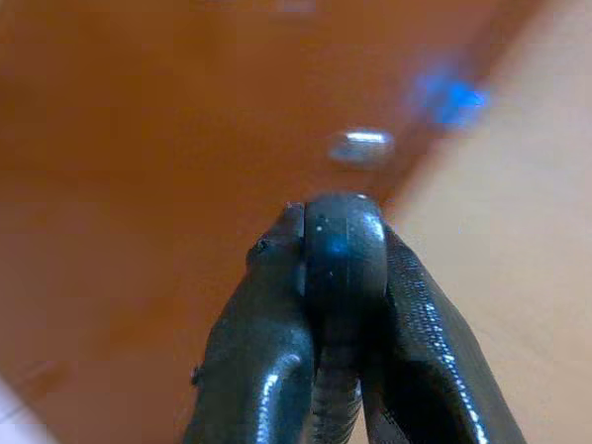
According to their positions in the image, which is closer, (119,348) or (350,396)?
(350,396)

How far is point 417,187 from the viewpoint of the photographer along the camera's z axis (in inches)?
21.95

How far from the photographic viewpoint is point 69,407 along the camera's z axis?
0.91m

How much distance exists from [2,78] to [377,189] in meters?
0.88

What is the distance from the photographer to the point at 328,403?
82 millimetres

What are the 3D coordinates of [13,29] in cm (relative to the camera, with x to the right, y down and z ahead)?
(-62.0, -42.3, 88.3)

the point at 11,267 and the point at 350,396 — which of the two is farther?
the point at 11,267

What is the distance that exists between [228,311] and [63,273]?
961 mm

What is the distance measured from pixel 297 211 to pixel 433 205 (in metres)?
0.51

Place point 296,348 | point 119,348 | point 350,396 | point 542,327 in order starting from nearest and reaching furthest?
point 296,348 < point 350,396 < point 542,327 < point 119,348

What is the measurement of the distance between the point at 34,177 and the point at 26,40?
0.988 ft

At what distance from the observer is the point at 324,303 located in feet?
0.21

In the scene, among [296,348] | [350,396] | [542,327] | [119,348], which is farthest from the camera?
[119,348]

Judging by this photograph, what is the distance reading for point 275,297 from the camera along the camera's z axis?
0.205ft

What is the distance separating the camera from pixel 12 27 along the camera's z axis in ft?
2.90

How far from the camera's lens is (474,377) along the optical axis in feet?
0.19

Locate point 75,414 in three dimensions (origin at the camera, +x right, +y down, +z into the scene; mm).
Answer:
(-489, 428, 908)

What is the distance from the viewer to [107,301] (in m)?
0.87

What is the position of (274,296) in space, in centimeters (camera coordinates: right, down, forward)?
(-0.3, 1.2, 6.3)

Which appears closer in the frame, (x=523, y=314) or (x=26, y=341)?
(x=523, y=314)

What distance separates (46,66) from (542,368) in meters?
1.08

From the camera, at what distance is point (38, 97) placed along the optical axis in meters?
0.89

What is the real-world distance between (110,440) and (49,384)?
186 millimetres
